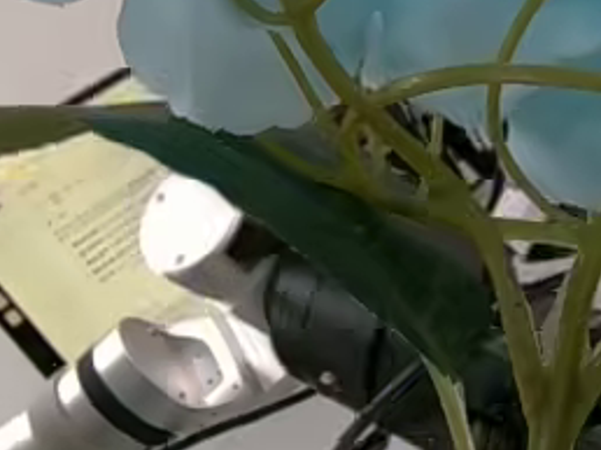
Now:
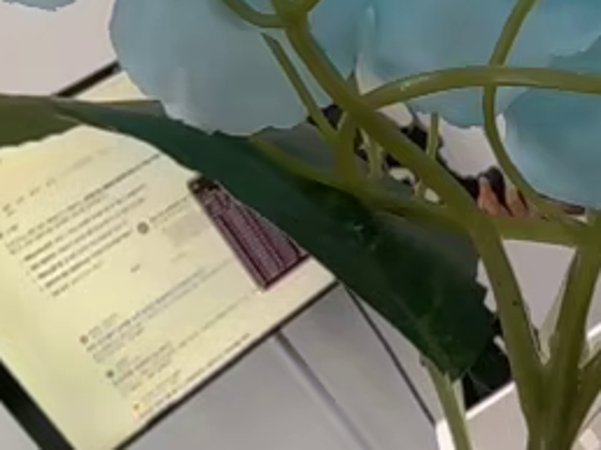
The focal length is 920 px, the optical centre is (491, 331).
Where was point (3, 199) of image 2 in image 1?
[50, 189]
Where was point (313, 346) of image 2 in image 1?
hidden
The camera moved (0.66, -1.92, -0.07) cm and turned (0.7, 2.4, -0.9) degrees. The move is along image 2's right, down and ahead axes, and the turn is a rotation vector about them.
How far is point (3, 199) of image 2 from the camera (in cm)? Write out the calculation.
Same point in image 1: (50, 189)
Lens distortion: small
Without the rotation = (50, 189) rotated by (-0.7, -2.4, 0.9) degrees = (5, 190)
Shift in y = 190 - 199 = -9 px, too small to triangulate
Estimated depth ≈ 179.4 cm
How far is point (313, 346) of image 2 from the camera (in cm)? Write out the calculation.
Same point in image 1: hidden, so can't triangulate
Estimated depth ≈ 234.4 cm
